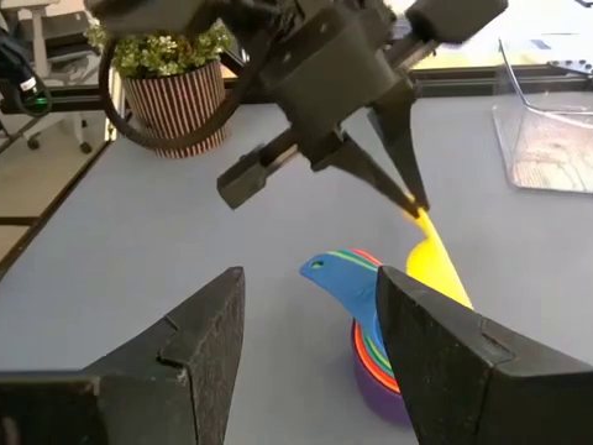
Q: how far are the fingertips from the purple cup seen at (376, 378)? Measure in millimetres. Digits only.
=> 154
